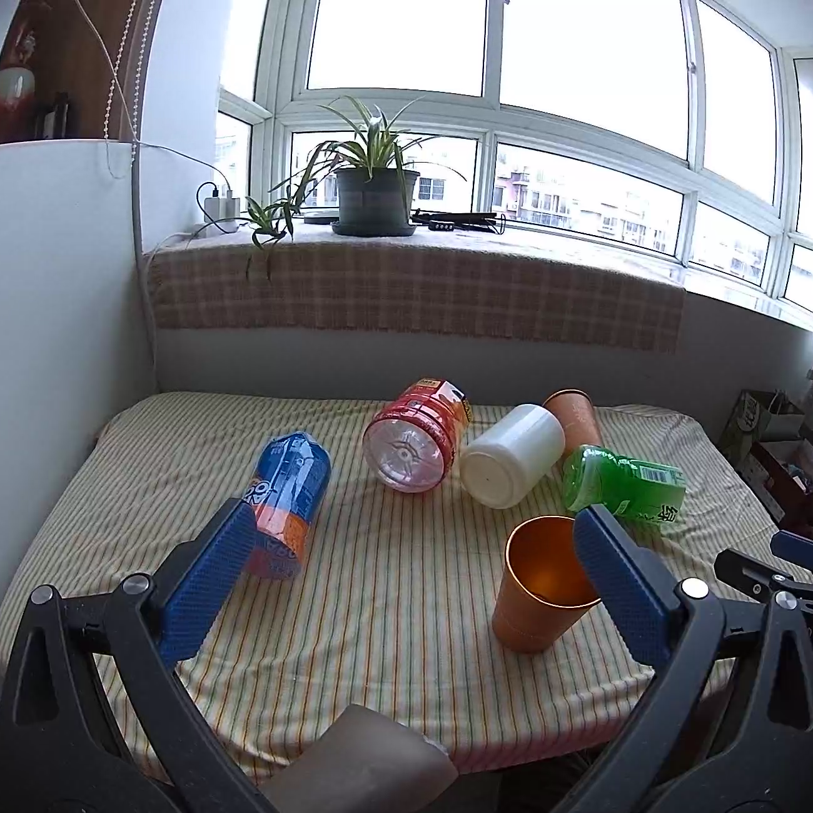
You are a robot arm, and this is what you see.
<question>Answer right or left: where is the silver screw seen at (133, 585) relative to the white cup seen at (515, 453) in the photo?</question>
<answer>Left</answer>
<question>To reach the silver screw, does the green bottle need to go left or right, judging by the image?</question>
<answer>Left</answer>
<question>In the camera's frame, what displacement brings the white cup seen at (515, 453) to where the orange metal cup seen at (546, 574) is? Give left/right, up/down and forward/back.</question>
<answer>Right by 0.7 centimeters, down by 7.7 centimeters, back by 7.7 centimeters</answer>
